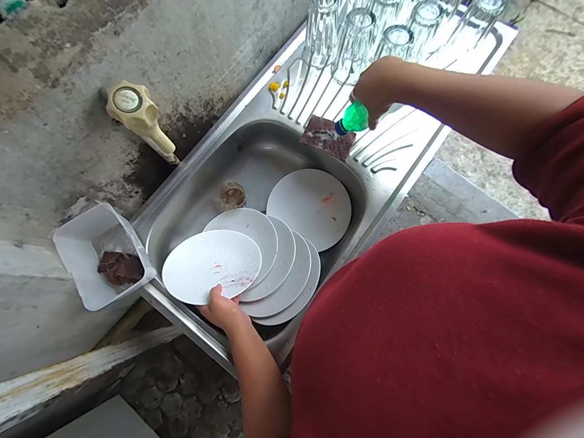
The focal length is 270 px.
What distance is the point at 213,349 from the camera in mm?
490

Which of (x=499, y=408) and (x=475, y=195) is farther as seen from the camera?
(x=475, y=195)

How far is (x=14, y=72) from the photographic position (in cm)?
31.7

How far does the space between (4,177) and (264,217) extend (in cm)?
42.9

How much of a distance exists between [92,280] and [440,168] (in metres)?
1.74

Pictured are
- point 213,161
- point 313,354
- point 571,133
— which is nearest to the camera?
point 313,354

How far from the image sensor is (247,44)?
1.847ft

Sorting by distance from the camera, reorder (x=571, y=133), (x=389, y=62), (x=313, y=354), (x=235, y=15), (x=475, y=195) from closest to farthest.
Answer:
(x=313, y=354), (x=571, y=133), (x=389, y=62), (x=235, y=15), (x=475, y=195)

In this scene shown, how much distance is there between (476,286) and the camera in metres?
0.20

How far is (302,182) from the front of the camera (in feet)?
2.20

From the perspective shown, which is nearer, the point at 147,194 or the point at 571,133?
the point at 571,133

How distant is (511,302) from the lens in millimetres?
178

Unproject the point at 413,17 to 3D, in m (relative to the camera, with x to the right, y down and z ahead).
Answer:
(0.226, -0.374, 0.495)

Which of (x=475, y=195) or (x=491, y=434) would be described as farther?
(x=475, y=195)

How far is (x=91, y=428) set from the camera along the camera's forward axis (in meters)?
1.04

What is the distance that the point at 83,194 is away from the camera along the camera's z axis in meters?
0.48

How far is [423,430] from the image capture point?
6.37 inches

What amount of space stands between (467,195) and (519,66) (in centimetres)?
113.9

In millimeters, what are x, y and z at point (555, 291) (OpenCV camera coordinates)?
(167, 46, 168)

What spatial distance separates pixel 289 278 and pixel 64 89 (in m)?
0.47

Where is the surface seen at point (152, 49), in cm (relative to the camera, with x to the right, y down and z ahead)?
(-21.7, -26.3, 41.2)

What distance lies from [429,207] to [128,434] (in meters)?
1.77

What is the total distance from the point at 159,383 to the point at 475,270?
148.7 centimetres
